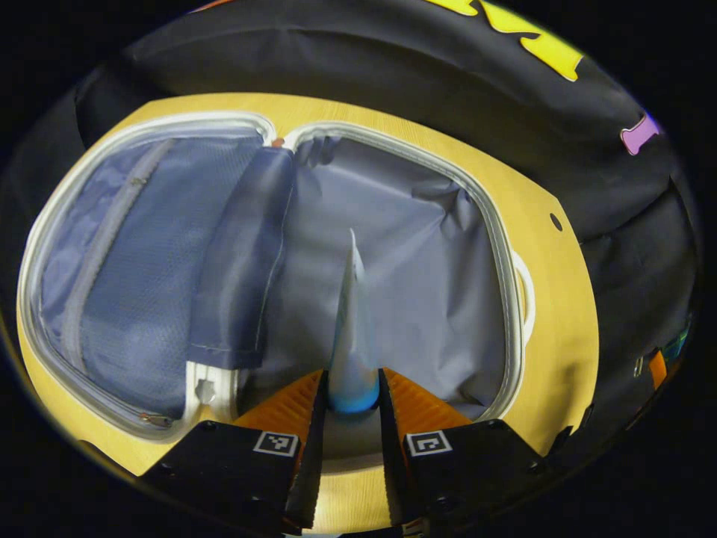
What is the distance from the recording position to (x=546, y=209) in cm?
43.0

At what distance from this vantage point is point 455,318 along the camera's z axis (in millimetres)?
205

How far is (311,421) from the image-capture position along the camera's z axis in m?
0.080

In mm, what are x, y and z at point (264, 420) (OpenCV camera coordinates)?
(-40, 74, 77)

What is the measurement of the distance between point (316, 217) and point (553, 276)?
1.426ft

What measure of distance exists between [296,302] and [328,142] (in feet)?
0.559

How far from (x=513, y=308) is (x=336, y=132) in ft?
0.783

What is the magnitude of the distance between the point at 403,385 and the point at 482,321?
0.365ft

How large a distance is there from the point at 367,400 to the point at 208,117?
295 mm

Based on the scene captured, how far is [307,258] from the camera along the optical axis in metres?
0.187

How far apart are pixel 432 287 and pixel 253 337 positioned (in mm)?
167

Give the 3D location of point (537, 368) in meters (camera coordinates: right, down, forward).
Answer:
(0.260, 0.161, 0.241)

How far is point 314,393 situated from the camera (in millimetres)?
106

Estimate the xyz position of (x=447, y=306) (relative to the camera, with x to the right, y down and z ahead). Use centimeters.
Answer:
(8.5, 4.1, 21.4)

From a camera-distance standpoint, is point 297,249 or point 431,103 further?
point 431,103

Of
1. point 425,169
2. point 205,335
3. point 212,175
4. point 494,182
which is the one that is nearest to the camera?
point 205,335

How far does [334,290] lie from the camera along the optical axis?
188mm

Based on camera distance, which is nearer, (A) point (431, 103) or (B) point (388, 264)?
(B) point (388, 264)

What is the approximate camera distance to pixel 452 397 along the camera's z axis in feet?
0.560

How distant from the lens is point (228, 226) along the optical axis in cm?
11.7

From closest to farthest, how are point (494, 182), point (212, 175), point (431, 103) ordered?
1. point (212, 175)
2. point (431, 103)
3. point (494, 182)

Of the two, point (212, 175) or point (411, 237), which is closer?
point (212, 175)

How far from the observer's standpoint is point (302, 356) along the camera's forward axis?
15.9 centimetres
